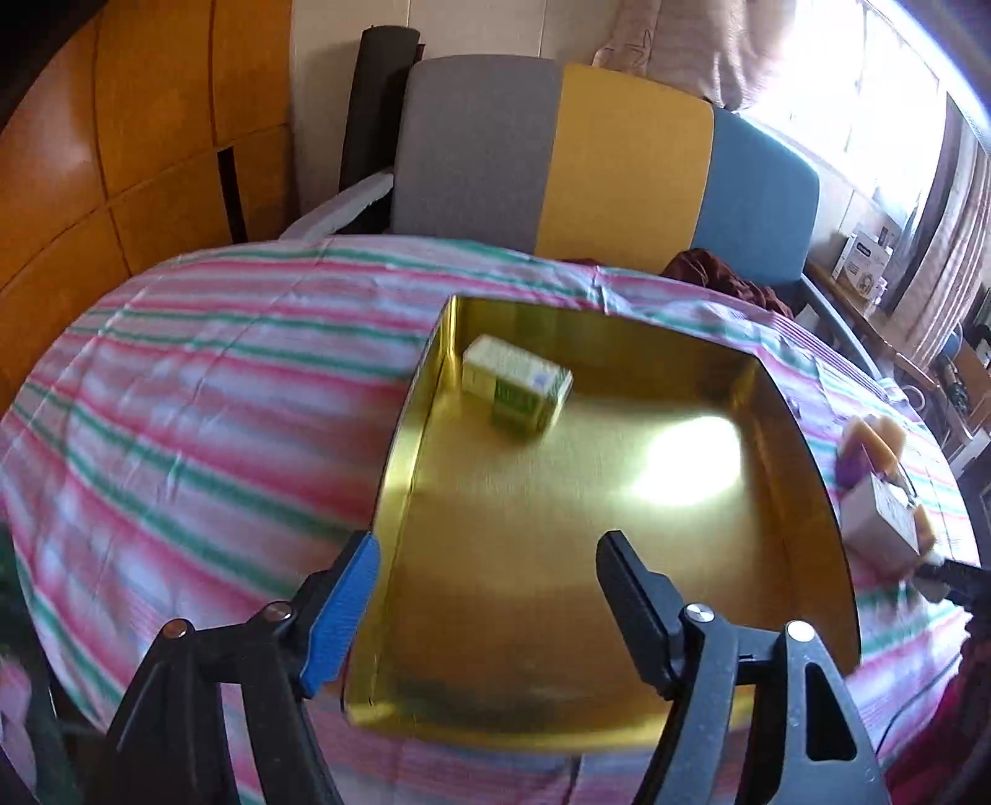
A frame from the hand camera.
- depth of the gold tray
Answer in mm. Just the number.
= 219
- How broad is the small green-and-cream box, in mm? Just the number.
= 74
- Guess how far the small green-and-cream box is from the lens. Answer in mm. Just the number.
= 248
